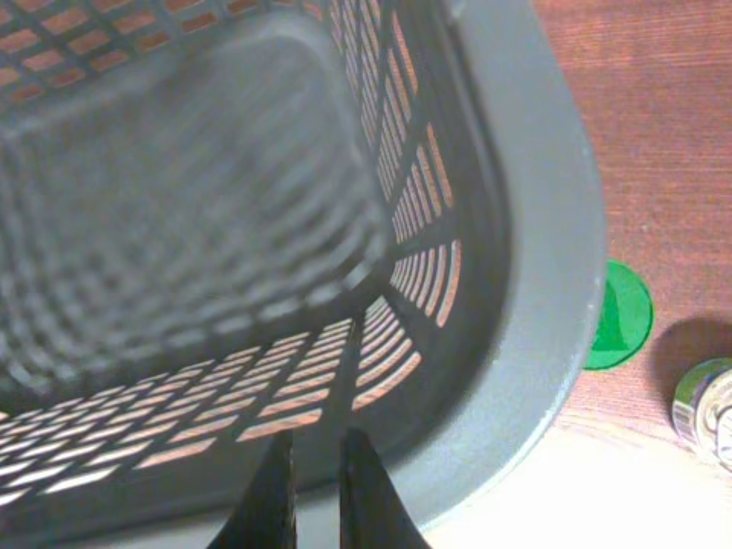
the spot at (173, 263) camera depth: 37 cm
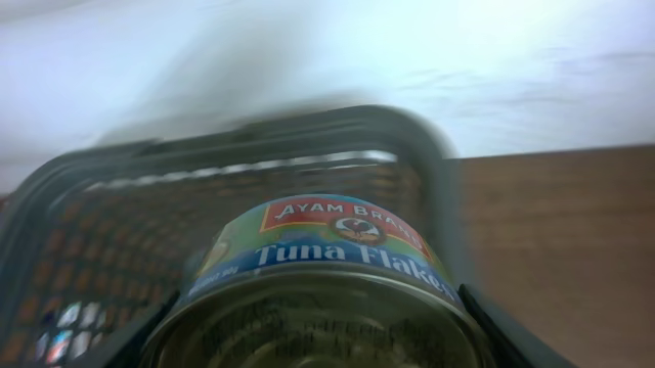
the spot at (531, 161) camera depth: 51 cm
